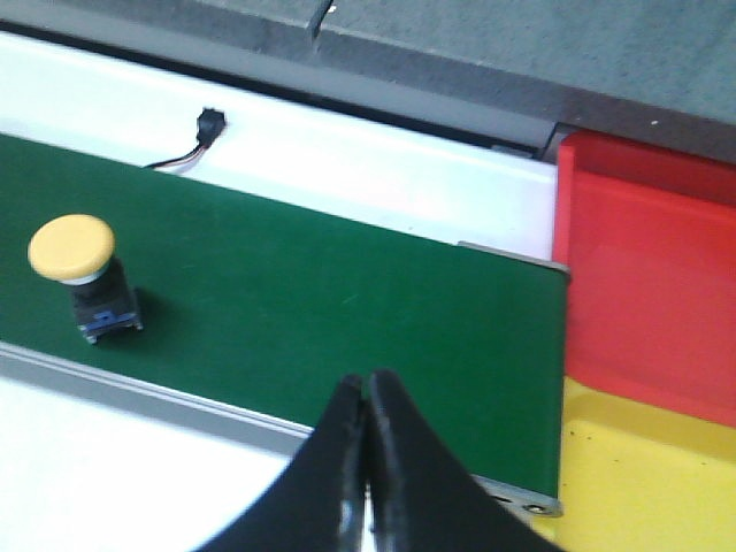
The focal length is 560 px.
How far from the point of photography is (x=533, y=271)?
380mm

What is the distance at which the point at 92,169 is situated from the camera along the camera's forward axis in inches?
15.52

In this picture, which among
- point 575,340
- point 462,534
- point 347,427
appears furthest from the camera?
point 575,340

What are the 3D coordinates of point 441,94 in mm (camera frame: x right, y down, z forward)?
(67, -146, 495)

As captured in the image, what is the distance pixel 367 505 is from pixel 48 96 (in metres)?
0.552

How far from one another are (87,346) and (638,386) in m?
0.345

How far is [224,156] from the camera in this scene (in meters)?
0.503

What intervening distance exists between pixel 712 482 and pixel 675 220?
0.229 metres

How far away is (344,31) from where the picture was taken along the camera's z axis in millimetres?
468

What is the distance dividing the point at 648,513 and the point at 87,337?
360mm

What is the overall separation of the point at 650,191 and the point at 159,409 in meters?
0.454

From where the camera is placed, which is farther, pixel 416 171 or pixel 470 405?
pixel 416 171

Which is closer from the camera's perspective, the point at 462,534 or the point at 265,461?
the point at 462,534

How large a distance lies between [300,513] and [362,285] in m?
0.297

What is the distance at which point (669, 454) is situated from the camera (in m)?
0.388

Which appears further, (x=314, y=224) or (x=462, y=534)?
(x=314, y=224)

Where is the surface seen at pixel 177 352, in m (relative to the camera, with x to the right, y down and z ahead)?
(-0.108, 0.052, 0.328)

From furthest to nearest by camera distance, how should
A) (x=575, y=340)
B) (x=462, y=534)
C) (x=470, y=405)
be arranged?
(x=575, y=340) → (x=470, y=405) → (x=462, y=534)

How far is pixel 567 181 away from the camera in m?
0.482

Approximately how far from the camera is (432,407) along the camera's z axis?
32.4cm

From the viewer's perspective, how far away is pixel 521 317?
1.182 feet

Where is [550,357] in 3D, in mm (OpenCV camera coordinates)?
(113, 58, 347)

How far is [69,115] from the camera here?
514 mm
